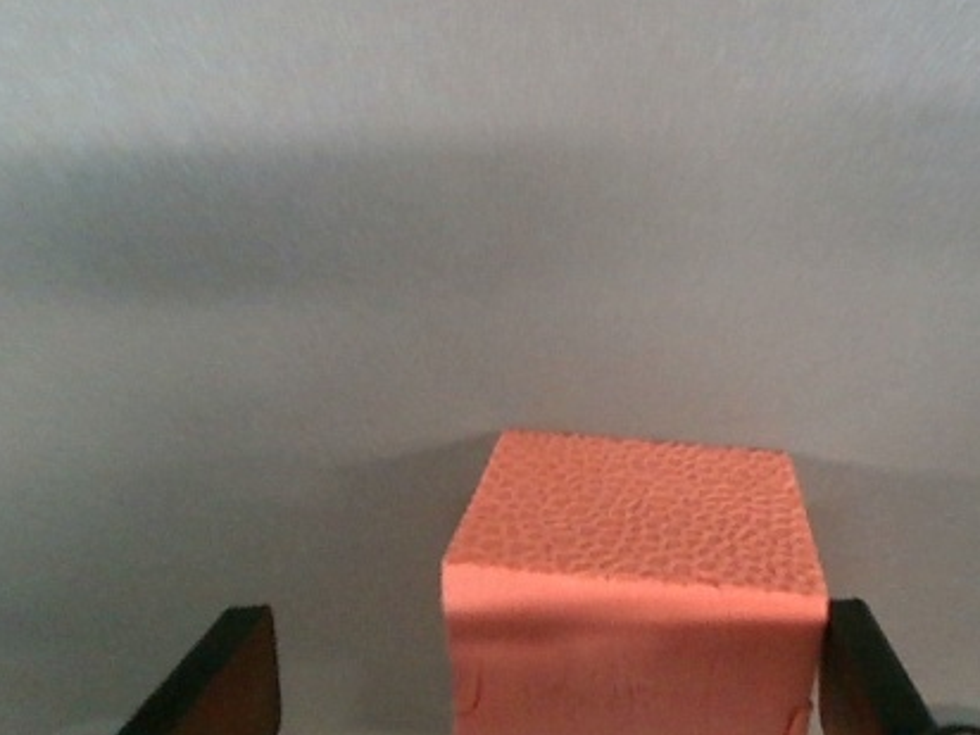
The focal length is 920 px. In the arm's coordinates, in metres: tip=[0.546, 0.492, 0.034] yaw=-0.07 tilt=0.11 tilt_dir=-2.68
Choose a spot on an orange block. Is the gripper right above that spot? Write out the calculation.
Orange block: at (636, 660)
Going straight down, the gripper lands at: (549, 617)
Offset right in the picture ≈ 0.017 m
Offset up in the picture ≈ 0.003 m
Picture right, in the arm's axes = (cos(yaw), sin(yaw)) = (cos(-0.07), sin(-0.07)) = (0.998, -0.070)
Picture up, in the arm's axes = (-sin(yaw), cos(yaw)) = (0.070, 0.998)
Move = offset right × picture right + offset up × picture up = 0.017 × (0.998, -0.070) + 0.003 × (0.070, 0.998) = (0.017, 0.002) m
New position = tip + move = (0.546, 0.492) + (0.017, 0.002) = (0.563, 0.494) m
Distance to move = √(0.017² + 0.002²) = 0.017 m
Lined up (within 0.02 m)? 0.017 < 0.02, so yes
